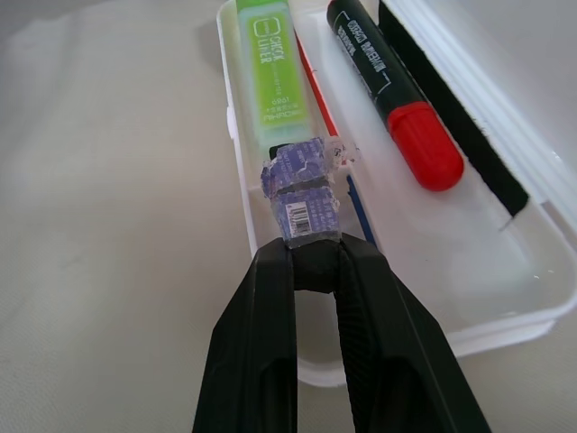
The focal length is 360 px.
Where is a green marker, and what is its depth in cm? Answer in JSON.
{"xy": [271, 62], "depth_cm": 15.2}
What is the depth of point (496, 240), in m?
0.12
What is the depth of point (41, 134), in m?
0.19
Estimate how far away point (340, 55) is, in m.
0.19
